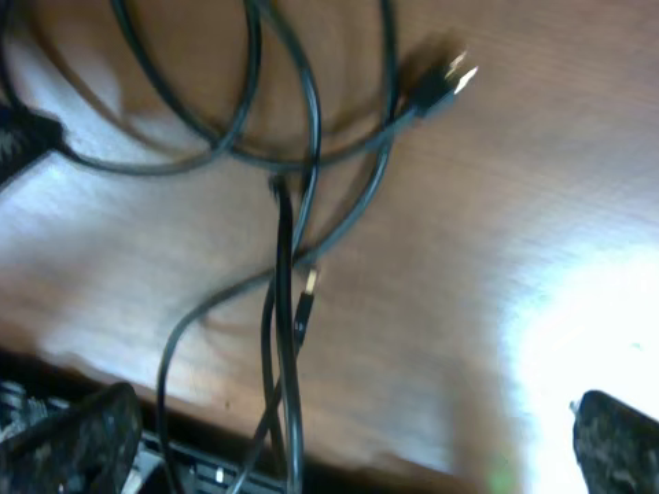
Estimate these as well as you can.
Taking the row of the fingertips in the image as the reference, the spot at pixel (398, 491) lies below it.
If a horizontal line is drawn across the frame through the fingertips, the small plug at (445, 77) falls above it.
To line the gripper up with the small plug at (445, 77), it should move 35 millimeters right and 58 millimeters up.
